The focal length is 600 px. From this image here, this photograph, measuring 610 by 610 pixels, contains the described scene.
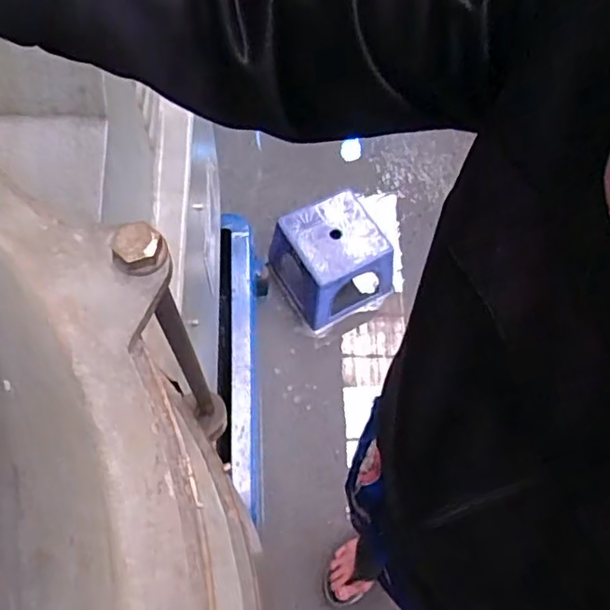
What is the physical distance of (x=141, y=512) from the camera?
0.270 meters

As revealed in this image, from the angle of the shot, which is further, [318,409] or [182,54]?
[318,409]

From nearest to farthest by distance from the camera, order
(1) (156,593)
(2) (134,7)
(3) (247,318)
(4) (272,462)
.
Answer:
(1) (156,593), (2) (134,7), (3) (247,318), (4) (272,462)

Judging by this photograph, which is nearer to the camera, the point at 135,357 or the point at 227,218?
the point at 135,357

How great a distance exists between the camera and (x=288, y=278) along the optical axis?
1622 millimetres

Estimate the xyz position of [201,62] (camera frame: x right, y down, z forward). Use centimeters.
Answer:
(-5.6, -13.0, 32.3)

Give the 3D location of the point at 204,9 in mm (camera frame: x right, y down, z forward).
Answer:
(-51, -150, 304)

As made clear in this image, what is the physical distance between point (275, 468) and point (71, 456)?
45.29 inches

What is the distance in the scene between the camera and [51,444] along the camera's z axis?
10.75 inches

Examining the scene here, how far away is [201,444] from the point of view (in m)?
0.560

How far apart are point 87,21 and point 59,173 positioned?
0.254m

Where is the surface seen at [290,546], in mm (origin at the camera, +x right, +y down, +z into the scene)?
(-31, 523, 1301)

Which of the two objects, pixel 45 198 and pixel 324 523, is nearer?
pixel 45 198

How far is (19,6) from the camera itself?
271mm

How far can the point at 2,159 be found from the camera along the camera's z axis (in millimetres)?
507

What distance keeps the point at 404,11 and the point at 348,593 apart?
1233 millimetres

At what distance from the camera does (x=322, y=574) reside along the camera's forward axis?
1.287 metres

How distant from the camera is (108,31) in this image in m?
0.293

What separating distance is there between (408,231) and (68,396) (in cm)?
159.7

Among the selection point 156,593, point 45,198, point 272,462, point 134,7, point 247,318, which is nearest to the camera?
point 156,593

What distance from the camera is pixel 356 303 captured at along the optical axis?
1.574 metres

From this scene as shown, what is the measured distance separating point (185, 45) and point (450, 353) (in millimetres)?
212

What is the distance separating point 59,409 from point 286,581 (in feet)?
3.662
